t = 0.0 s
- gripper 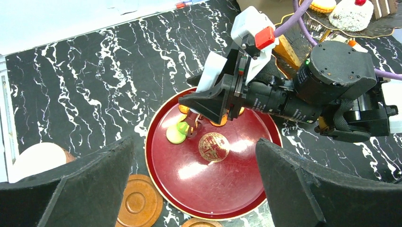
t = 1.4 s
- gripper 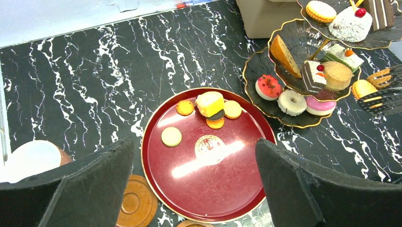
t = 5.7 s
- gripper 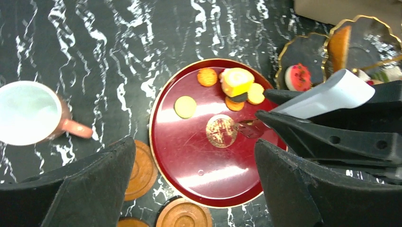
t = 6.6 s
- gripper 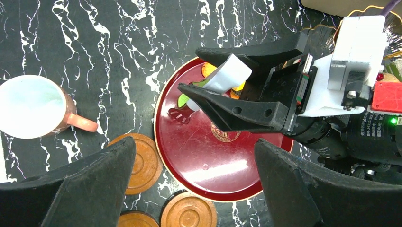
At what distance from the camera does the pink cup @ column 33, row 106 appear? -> ~311 mm
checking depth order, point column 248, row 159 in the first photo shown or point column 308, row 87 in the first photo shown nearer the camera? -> point column 308, row 87 in the first photo shown
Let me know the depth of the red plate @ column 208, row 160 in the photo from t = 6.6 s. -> ~415 mm
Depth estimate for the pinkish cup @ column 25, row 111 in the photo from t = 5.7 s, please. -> ~304 mm
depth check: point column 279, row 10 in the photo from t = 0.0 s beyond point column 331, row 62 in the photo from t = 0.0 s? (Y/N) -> Y
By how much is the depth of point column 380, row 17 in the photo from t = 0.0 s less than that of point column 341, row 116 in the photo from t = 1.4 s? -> 225 mm
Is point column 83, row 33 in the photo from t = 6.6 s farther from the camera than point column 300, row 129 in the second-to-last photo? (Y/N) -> Y
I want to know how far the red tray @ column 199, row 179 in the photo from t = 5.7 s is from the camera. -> ~411 mm
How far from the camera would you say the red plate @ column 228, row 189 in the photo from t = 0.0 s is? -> ~431 mm
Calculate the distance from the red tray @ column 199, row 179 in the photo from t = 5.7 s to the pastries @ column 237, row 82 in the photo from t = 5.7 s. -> ~210 mm
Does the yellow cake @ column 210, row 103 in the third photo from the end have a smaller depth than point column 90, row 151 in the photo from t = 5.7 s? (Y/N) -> N
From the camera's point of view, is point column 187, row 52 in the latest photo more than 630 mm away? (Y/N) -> N
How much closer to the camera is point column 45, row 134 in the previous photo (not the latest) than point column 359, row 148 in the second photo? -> 251 mm
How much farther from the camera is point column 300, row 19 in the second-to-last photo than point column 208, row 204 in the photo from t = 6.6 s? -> 136 mm
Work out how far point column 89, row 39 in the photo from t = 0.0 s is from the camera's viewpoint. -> ~582 mm
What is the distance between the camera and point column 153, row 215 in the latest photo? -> ~381 mm
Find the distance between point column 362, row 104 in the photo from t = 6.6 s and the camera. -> ~146 mm
